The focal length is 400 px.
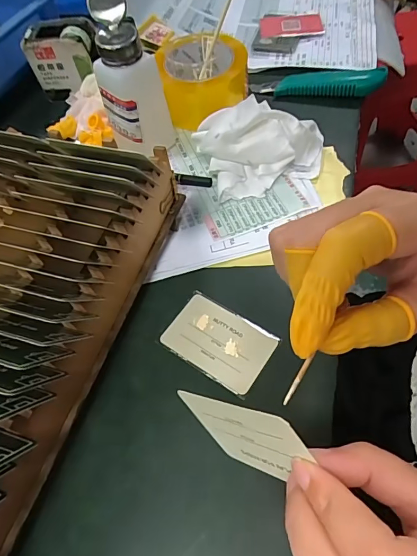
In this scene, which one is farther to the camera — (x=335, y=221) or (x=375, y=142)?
(x=375, y=142)

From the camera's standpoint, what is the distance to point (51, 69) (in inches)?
19.21

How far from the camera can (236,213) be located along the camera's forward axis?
0.394 m

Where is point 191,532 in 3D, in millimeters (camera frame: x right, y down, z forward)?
(-11, 164, 256)

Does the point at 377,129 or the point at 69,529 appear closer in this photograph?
the point at 69,529

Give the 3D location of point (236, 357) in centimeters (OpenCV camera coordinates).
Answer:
(2.3, 6.3, 31.4)

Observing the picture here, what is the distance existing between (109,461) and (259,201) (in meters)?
0.268

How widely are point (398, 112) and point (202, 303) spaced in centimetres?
131.3

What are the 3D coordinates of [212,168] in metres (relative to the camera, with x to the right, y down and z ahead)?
(0.004, -0.114, 0.409)

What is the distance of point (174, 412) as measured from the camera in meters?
0.296

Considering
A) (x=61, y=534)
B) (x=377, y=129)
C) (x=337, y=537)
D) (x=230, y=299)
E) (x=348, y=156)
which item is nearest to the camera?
(x=337, y=537)

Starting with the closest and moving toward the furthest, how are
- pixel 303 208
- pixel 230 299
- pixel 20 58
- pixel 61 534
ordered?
pixel 61 534, pixel 230 299, pixel 303 208, pixel 20 58

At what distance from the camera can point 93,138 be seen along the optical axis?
46.0 centimetres

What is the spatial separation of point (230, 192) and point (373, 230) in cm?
25.7

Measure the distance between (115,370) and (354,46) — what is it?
505mm

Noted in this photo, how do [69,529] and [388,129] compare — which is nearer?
[69,529]

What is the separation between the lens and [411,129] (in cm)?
140.2

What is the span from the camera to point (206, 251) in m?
0.373

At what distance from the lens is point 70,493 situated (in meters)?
0.273

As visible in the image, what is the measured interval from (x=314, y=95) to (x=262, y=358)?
13.32 inches

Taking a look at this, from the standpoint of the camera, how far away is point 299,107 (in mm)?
475

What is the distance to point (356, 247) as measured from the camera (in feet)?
0.510

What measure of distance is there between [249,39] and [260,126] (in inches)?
10.68
